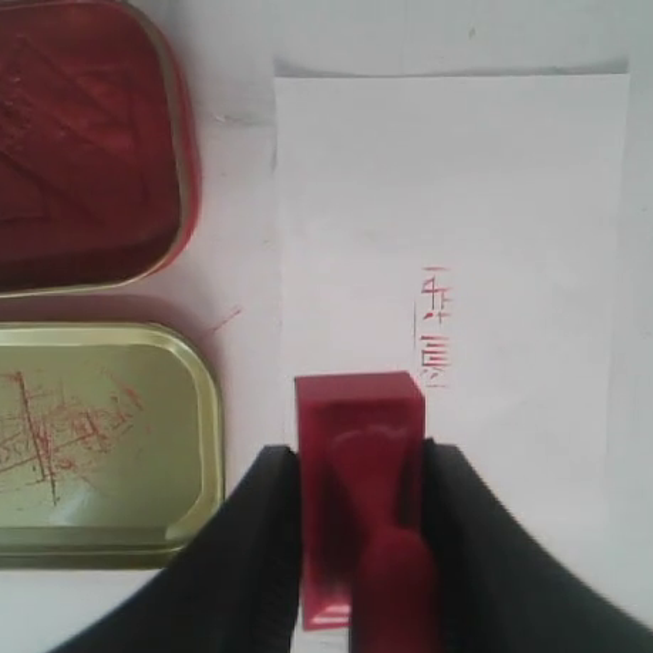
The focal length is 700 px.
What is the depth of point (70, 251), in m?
0.213
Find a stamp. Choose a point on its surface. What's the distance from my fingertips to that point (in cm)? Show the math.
Where the fingertips would meet: at (360, 496), depth ≈ 12.0 cm
Stamp: at (360, 528), depth ≈ 10.6 cm
Ahead = object depth - fingertip depth = 10.6 - 12.0 = -1.4 cm
Right of the fingertips ≈ 0.0 cm
Down from the fingertips ≈ 0.1 cm
Straight-line distance = √(ahead² + right² + down²) = √((-1.4)² + 0.0² + 0.1²) = 1.4 cm
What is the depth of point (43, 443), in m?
0.238
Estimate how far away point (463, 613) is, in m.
0.083
